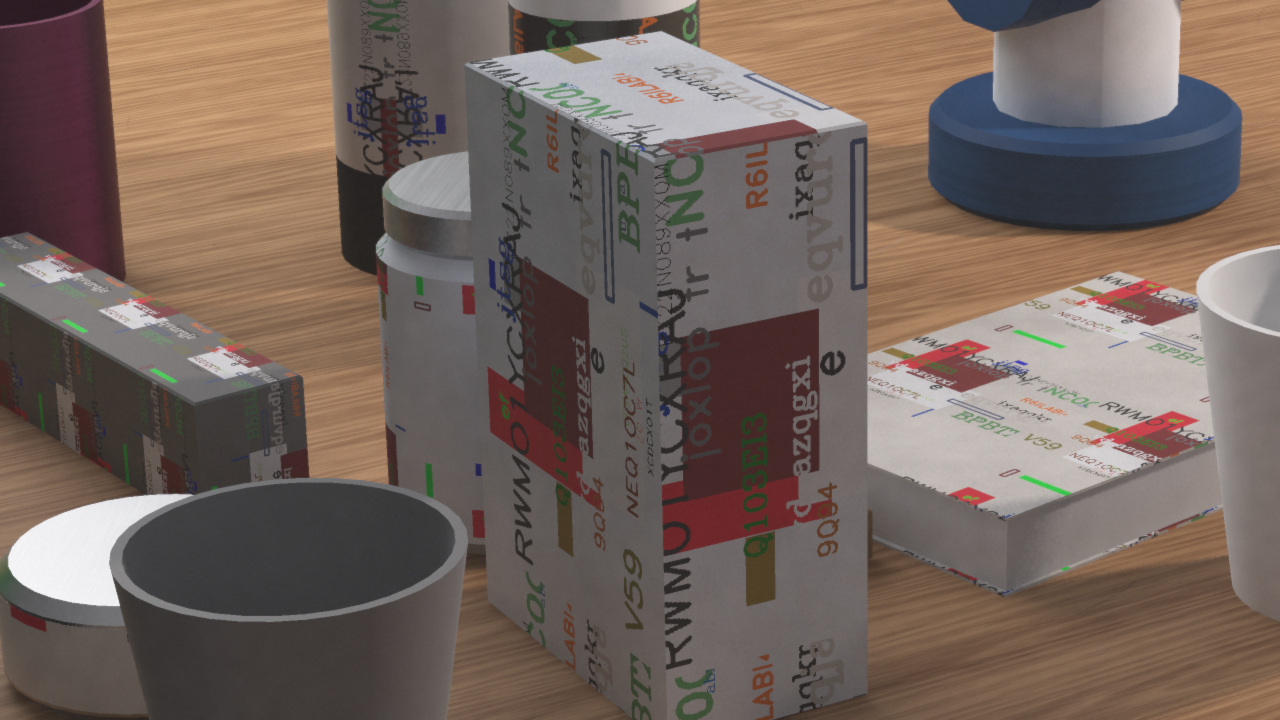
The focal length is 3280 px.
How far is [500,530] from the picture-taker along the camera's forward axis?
935mm

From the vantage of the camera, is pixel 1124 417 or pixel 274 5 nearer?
pixel 1124 417

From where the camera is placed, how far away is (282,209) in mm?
1312

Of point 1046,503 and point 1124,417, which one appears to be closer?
point 1046,503

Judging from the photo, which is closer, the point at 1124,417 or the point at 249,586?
the point at 249,586

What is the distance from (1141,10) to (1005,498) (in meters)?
0.361

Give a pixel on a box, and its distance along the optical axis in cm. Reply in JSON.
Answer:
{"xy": [673, 374], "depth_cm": 82.9}

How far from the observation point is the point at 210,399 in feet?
3.267

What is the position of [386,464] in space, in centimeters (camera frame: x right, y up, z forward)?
(-8.2, -3.4, 105.6)

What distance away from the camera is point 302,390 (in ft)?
3.328

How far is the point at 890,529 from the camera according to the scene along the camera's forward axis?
98.4 centimetres

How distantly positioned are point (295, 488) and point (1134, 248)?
1.659 feet

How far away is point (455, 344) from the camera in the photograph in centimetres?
95.8

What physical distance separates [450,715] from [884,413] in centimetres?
20.1

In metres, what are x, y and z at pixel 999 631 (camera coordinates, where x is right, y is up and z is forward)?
(0.102, -0.077, 0.927)

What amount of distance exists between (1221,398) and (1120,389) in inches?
4.62

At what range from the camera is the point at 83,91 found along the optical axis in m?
1.188

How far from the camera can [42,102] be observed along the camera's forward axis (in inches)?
46.29
